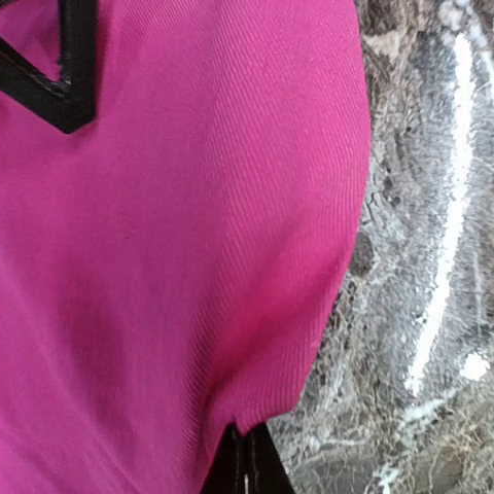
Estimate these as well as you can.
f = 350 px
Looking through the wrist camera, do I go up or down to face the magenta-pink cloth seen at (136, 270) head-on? up
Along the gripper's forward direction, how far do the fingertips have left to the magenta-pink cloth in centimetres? about 4.5cm
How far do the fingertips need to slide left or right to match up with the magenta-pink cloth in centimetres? left by 3.9cm
